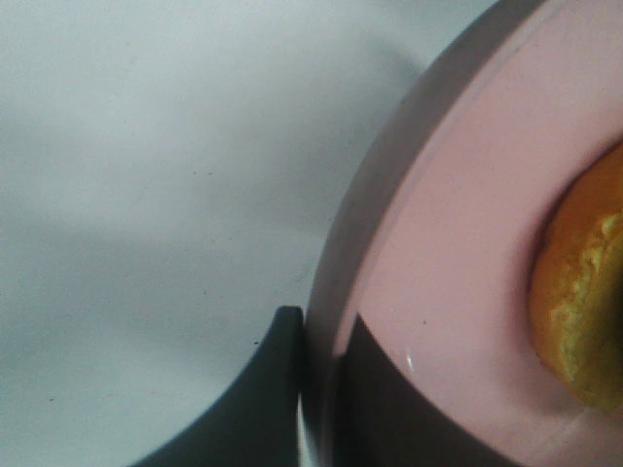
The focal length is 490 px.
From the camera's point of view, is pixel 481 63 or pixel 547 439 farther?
pixel 547 439

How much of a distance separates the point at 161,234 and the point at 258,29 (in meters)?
0.10

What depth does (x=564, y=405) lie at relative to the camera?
159 millimetres

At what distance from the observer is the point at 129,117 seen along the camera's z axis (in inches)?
7.54

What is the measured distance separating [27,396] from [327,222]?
16.5cm

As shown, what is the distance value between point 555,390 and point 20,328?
0.659 feet

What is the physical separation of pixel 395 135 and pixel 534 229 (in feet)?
0.23

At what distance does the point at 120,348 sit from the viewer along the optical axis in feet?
0.76

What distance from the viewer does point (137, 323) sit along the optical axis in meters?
0.23

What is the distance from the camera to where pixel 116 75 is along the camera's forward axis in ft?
0.60

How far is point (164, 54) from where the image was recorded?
0.623 feet

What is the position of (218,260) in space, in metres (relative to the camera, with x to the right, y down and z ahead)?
(-0.046, 0.023, 0.243)

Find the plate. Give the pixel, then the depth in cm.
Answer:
(458, 244), 12.4 cm

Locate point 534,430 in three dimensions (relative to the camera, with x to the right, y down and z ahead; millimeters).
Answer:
(71, 69, 156)

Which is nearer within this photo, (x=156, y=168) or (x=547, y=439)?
(x=547, y=439)

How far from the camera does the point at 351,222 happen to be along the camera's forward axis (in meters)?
0.09

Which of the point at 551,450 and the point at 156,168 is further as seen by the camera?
the point at 156,168

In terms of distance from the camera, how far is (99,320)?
0.716ft
